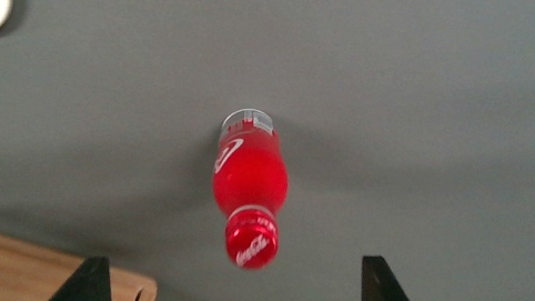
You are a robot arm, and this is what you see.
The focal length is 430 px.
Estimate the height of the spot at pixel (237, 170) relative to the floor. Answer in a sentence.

Its height is 0.119 m.

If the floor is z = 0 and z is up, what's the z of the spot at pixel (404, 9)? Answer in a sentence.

Its height is 0.000 m.

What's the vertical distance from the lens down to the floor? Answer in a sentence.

The camera is at 0.371 m.

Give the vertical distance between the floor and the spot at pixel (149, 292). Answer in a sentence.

Its height is 0.017 m.

